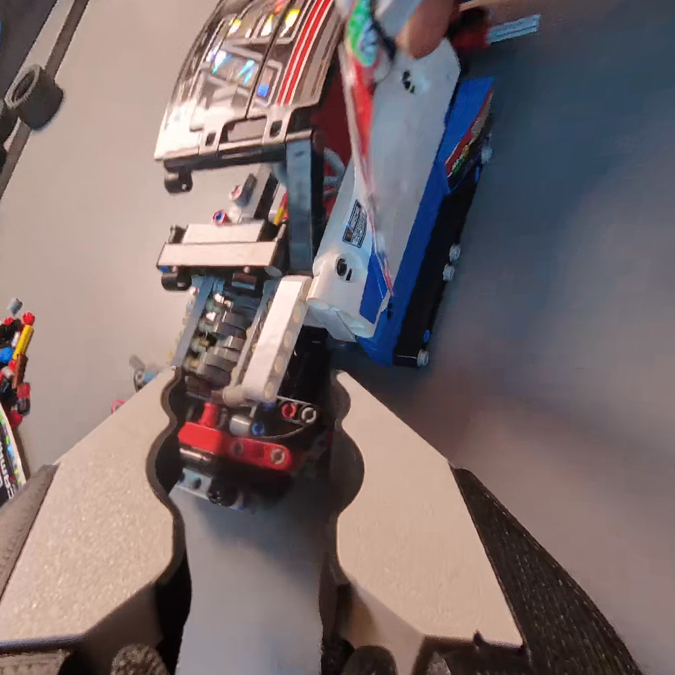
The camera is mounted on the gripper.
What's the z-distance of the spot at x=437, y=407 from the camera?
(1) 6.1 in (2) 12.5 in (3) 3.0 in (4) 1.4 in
(1)
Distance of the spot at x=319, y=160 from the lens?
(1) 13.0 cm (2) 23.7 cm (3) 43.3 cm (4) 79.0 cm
(1)
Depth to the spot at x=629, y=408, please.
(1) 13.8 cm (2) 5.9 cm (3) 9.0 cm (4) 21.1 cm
(1)
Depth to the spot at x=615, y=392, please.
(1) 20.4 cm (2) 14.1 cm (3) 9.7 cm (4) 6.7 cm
(2)
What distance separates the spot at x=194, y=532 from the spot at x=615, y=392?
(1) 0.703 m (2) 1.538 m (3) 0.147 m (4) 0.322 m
(3)
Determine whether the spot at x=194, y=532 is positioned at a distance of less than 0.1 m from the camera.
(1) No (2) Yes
(1)
